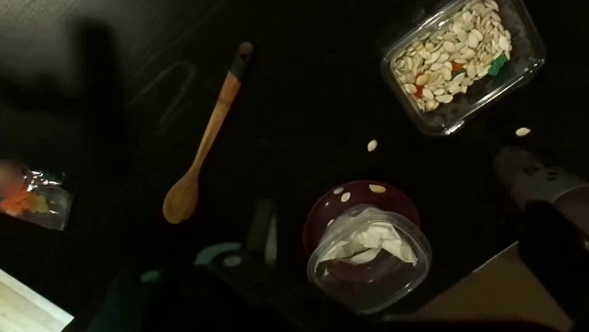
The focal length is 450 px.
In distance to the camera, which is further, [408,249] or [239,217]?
[239,217]

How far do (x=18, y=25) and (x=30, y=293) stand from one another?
5.071 ft

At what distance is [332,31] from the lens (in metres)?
0.603

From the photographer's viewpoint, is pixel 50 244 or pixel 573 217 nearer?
pixel 573 217

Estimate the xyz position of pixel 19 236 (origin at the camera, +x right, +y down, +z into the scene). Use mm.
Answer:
(-425, 109, 719)

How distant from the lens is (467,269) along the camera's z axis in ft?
2.522

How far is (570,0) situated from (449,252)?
1.357ft

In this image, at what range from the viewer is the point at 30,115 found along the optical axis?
2.101 ft

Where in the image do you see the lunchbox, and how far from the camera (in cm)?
[369,286], 71.5 cm

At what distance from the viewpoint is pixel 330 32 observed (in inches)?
23.75

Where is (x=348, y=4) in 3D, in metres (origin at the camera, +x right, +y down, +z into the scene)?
(0.071, -0.210, 0.589)

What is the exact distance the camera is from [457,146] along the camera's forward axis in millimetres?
677

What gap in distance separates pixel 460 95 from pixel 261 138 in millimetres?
285

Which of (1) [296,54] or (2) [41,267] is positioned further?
(2) [41,267]

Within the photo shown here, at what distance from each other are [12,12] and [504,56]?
2.079 feet

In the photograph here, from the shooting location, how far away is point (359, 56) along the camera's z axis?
0.617 m

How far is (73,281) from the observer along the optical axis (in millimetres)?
757

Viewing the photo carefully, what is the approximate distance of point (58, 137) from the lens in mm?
655
